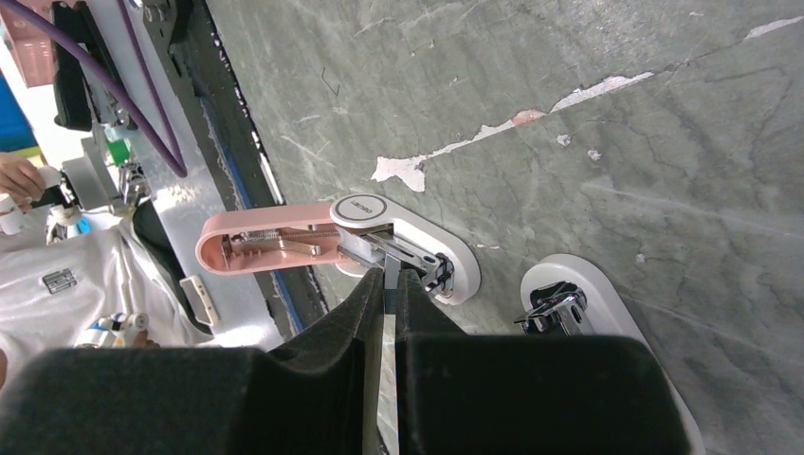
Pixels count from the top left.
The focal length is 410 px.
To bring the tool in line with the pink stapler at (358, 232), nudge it left.
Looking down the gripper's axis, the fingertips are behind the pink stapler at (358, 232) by 2.0 centimetres.
